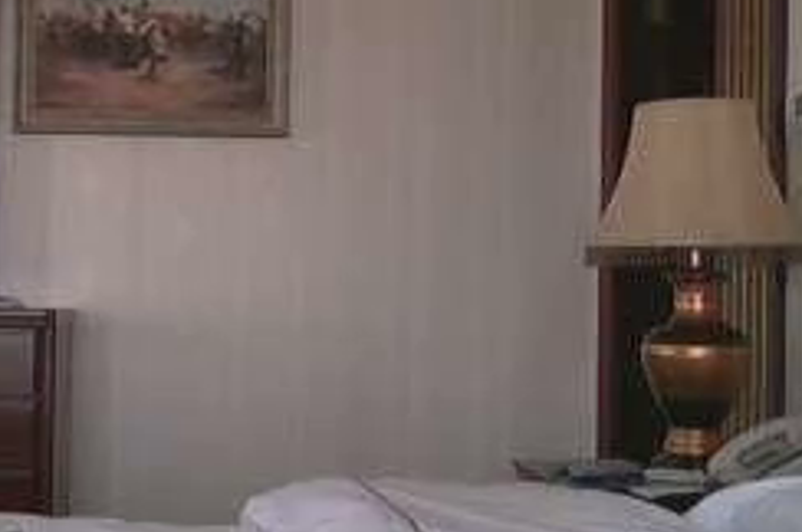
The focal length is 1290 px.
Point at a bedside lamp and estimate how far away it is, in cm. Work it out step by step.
Pixel: (695, 198)
Edges: (648, 103), (740, 384)
Apparent span = √((740 − 648)² + (384 − 103)²) = 296 px
Real span ≈ 57.4 cm
Distance from the camera = focal length × real span / apparent span = 1290 × 57.4 / 296 = 250.2 cm
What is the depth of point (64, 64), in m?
3.721
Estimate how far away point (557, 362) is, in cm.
380.3
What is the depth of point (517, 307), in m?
3.800
